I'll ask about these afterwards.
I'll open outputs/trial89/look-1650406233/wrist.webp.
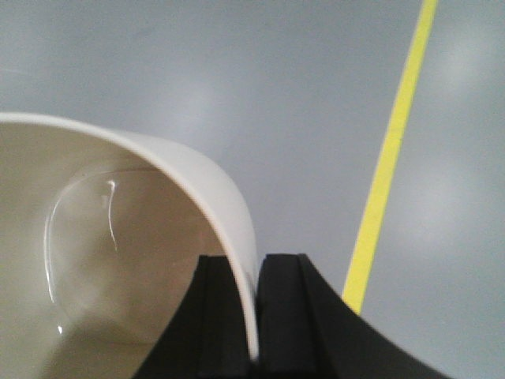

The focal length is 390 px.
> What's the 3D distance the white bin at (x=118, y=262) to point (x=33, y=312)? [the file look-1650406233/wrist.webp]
About 3.8 cm
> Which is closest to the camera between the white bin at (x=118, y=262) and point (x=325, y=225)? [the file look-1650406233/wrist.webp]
The white bin at (x=118, y=262)
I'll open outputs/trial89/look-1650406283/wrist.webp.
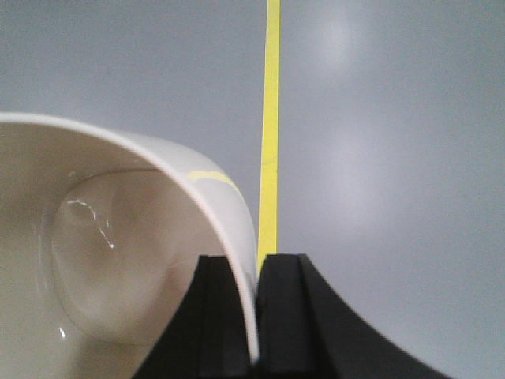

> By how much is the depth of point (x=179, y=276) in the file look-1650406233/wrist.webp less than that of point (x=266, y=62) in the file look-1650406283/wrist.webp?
138.4 cm
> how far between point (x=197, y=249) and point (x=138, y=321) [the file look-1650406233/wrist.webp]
About 4.1 cm
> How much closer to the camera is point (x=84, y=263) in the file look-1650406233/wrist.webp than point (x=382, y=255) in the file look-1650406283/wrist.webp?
91.3 cm
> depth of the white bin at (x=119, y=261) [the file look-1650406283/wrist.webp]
About 18.4 cm
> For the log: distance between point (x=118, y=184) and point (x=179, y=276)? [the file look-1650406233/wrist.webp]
About 5.0 cm
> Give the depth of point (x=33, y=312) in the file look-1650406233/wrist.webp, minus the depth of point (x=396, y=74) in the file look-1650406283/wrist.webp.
-106.2 cm
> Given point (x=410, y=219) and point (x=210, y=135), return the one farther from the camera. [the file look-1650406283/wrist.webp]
Point (x=210, y=135)
